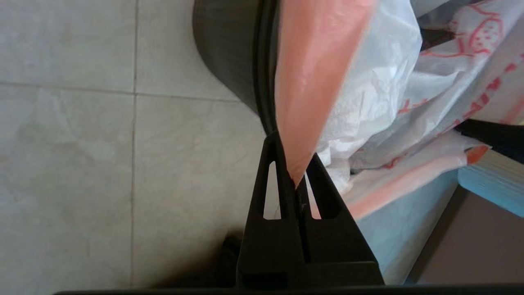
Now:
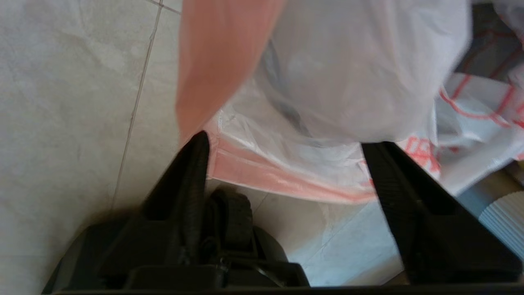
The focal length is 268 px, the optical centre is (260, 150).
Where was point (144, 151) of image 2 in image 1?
[150, 225]
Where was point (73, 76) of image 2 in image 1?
[70, 178]
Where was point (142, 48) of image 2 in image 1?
[127, 133]
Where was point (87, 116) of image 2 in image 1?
[90, 211]
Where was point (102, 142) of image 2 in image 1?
[109, 230]
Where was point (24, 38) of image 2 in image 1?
[21, 159]
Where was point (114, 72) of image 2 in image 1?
[107, 162]
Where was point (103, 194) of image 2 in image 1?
[120, 282]
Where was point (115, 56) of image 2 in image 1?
[105, 148]
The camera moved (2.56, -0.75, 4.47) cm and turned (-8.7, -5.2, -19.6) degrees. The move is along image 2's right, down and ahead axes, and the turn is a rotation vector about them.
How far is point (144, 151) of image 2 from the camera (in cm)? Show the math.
In image 1: (150, 225)
Lens distortion: small
Without the rotation = (150, 225) rotated by (8.7, 5.2, 19.6) degrees = (168, 147)
Disparity in x = 168 - 144 = 24 px
Pixels from centre = 168 - 260 = -92 px
Depth = (focal length × move right - pixels from centre × move ahead) / disparity = (268 × 2.56 - (-92) × 4.47) / 24 = (686.08 - (-411.24)) / 24 = 1097.32 / 24 = 45.7 cm
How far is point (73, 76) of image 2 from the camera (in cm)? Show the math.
In image 1: (70, 178)
Lens distortion: small
Without the rotation = (70, 178) rotated by (8.7, 5.2, 19.6) degrees = (110, 79)
Disparity in x = 110 - 73 = 37 px
Pixels from centre = 110 - 260 = -150 px
Depth = (focal length × move right - pixels from centre × move ahead) / disparity = (268 × 2.56 - (-150) × 4.47) / 37 = (686.08 - (-670.5)) / 37 = 1356.58 / 37 = 36.7 cm
